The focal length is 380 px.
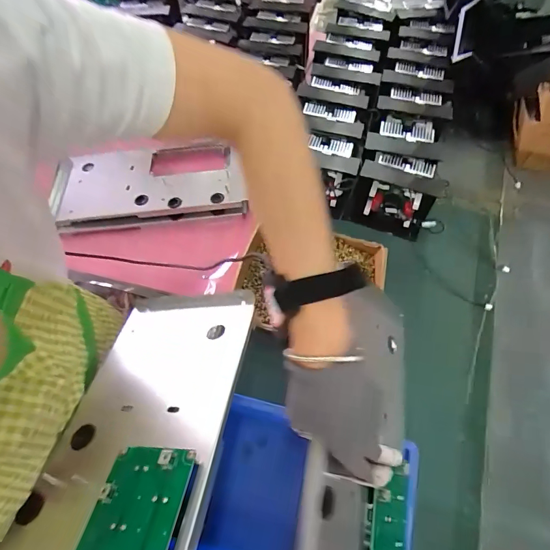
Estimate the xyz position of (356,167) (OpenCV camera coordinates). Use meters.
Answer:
(0.133, -0.175, 0.625)

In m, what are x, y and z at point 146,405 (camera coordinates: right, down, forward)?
(-0.174, 0.176, 0.516)

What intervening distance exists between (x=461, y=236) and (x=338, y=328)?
1.638 ft

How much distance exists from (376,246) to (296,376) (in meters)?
0.387

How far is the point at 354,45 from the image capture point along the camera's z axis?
777 millimetres

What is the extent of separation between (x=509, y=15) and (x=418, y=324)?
63.8 centimetres

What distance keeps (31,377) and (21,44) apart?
0.758 ft

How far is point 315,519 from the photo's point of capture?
33.0cm

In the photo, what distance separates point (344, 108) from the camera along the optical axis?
2.332ft

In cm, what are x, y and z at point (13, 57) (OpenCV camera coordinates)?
(-12.4, -10.3, 18.0)

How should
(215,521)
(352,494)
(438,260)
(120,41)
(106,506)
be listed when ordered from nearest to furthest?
(120,41)
(106,506)
(352,494)
(215,521)
(438,260)

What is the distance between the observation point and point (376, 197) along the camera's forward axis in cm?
68.1

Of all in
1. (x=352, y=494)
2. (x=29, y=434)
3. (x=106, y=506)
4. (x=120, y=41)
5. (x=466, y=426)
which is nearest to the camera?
(x=120, y=41)

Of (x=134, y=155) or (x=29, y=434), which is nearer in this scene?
(x=29, y=434)

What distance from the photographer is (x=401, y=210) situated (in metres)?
0.671

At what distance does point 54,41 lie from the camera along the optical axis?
194 millimetres

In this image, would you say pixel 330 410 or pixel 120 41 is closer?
pixel 120 41

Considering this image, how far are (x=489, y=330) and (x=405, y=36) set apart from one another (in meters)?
0.615

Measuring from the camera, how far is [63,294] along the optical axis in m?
0.341

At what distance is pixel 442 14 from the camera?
2.659 ft

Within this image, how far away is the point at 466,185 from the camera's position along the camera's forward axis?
732 mm

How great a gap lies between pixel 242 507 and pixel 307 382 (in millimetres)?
325
